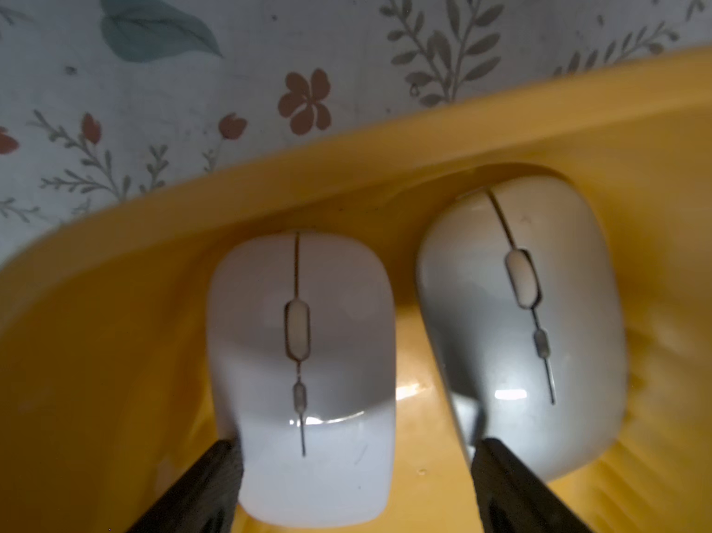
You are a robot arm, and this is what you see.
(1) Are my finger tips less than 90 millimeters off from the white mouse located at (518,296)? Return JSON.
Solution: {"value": true}
